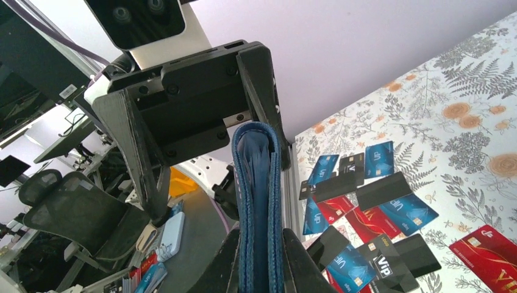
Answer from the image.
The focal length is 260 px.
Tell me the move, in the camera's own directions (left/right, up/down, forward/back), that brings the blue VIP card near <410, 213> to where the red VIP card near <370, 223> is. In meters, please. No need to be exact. 0.05 to the left / 0.02 down / 0.03 forward
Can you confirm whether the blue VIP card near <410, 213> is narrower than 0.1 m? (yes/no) Yes
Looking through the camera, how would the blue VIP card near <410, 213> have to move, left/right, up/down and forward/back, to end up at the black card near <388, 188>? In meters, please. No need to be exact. 0.01 to the left / 0.03 up / 0.05 forward
